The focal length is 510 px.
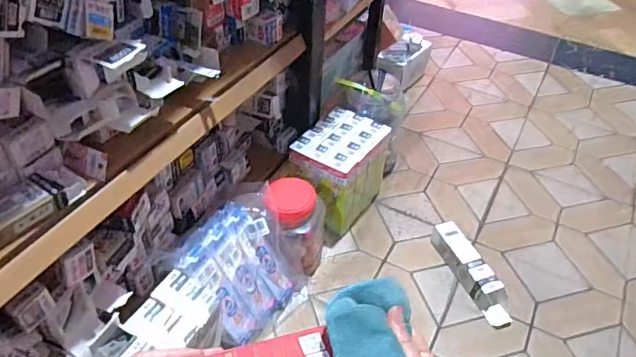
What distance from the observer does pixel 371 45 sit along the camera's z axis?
1259 mm

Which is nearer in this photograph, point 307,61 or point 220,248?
point 220,248

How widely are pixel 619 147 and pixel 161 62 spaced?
116.3cm

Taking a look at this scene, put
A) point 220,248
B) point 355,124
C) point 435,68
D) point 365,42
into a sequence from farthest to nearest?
point 435,68, point 365,42, point 355,124, point 220,248

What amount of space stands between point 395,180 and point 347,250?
250 millimetres

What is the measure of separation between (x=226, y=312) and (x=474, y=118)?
34.66 inches

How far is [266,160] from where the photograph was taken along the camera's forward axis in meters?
1.050

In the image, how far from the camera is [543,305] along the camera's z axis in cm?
95.1

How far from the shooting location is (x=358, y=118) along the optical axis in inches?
41.69

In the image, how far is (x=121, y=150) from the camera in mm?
646

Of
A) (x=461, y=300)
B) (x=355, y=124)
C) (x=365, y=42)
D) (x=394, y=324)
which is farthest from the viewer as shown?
(x=365, y=42)

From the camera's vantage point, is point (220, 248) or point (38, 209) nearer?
point (38, 209)

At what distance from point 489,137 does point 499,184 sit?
181 mm

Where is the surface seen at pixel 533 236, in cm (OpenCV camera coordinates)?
(45.6, 12.3, 107.4)

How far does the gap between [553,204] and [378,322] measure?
92.4 centimetres

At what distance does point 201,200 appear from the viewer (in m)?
0.892

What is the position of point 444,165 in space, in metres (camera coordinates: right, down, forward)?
(0.305, -0.031, 1.228)

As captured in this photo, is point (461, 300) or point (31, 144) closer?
point (31, 144)

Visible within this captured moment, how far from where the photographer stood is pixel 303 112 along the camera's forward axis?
1.003 m

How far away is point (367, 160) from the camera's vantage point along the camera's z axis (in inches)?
39.52

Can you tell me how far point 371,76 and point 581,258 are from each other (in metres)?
0.579

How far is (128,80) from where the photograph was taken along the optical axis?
2.049 feet

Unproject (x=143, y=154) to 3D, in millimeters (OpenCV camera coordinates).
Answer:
(-226, -31, 659)
